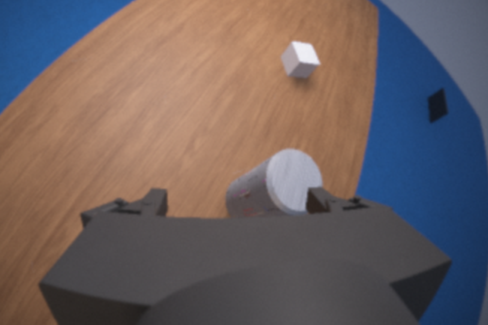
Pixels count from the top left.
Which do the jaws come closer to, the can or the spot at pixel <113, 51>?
the can
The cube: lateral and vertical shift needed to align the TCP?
right 13 cm and up 11 cm
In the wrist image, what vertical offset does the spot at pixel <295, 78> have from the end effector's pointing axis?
up 8 cm
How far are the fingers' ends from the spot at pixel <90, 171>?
about 22 cm
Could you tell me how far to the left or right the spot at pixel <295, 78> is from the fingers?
right 14 cm
